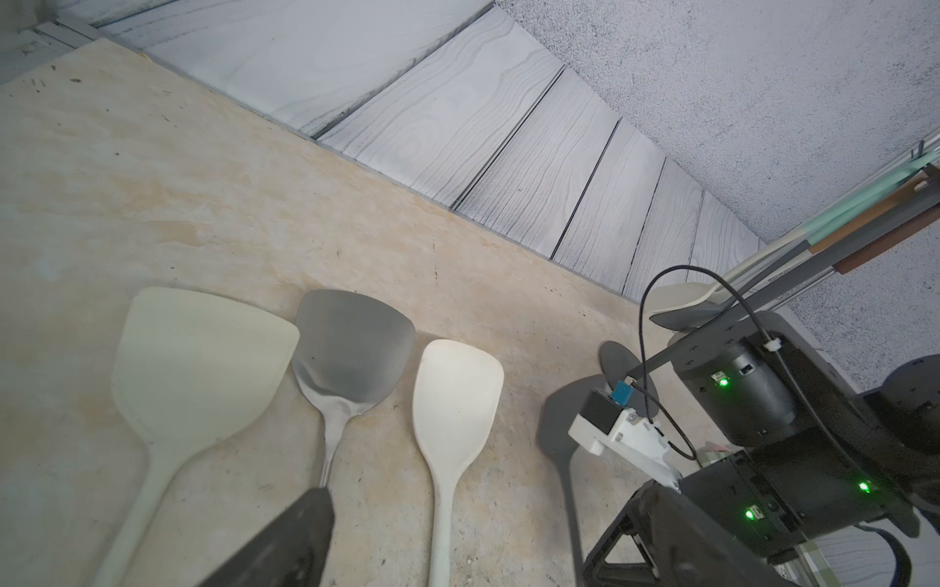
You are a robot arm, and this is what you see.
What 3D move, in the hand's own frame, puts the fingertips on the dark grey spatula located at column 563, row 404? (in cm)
10.8 right, then 21.1 down, then 27.3 forward
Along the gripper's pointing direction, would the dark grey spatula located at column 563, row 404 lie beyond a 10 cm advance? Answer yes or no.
yes
